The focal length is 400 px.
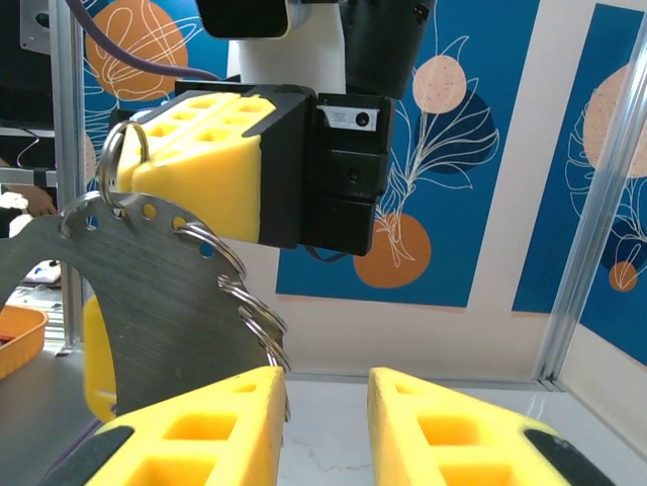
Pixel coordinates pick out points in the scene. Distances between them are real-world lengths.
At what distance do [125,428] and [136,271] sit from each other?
53 millimetres

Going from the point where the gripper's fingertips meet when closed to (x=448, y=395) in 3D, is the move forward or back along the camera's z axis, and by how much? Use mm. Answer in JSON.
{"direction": "back", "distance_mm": 18}

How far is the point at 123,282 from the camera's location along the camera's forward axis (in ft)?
0.359

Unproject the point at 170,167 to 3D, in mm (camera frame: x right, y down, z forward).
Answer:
(-42, -21, 110)

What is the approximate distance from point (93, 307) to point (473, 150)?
767mm

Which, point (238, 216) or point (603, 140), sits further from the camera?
point (603, 140)

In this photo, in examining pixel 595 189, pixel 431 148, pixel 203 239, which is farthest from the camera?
pixel 595 189

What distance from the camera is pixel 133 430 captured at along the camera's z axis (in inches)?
2.50

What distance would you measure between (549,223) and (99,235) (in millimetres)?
899

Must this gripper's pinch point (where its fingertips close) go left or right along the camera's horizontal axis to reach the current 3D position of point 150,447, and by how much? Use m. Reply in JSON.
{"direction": "left", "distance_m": 0.027}

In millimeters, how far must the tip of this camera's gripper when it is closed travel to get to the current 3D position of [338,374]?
769

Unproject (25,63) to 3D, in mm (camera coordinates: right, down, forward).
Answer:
(-542, -329, 722)

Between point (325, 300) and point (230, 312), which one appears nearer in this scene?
point (230, 312)

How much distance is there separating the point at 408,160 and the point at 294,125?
649 millimetres

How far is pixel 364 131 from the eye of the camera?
0.168 metres

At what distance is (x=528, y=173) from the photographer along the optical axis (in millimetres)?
790

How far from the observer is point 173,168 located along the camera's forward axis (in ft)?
0.362

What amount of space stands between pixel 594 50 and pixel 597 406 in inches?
27.40

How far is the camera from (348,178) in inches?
6.65

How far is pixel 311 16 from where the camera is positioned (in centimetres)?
16.0

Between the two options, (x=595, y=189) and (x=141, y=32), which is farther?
(x=595, y=189)

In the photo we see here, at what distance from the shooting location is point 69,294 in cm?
73.1

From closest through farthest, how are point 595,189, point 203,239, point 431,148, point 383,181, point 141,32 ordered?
point 203,239
point 383,181
point 141,32
point 431,148
point 595,189

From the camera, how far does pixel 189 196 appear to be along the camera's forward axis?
115 millimetres

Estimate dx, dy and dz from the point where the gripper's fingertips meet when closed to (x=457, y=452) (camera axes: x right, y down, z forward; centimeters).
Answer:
(1.9, -0.2, -3.5)

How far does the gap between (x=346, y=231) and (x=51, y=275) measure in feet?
3.400

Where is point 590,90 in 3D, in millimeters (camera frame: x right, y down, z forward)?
(518, -293, 756)
